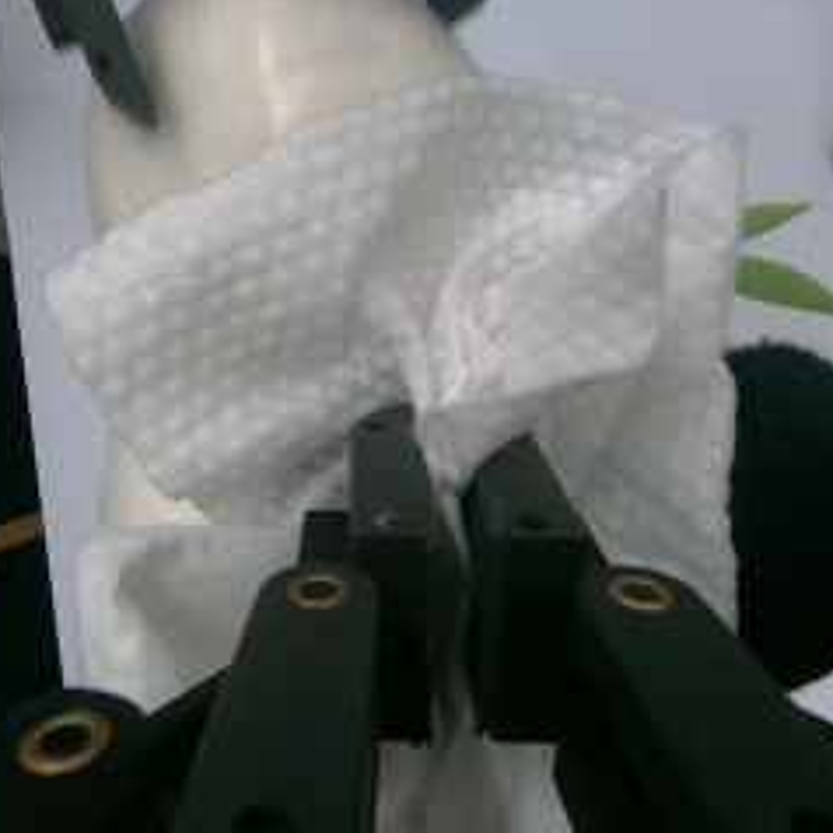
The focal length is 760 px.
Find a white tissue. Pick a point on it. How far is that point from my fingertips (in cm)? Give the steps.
Where the fingertips would meet: pixel (417, 458), depth ~ 11.2 cm
White tissue: pixel (463, 257), depth ~ 11.1 cm
Ahead = object depth - fingertip depth = 11.1 - 11.2 = -0.1 cm
Right of the fingertips ~ 0.7 cm
Down from the fingertips ~ -2.9 cm
Distance = sqrt(ahead**2 + right**2 + down**2) = sqrt((-0.1)**2 + 0.7**2 + (-2.9)**2) = 3.0 cm
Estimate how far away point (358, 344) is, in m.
0.113
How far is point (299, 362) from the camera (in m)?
0.112
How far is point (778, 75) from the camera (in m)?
0.344
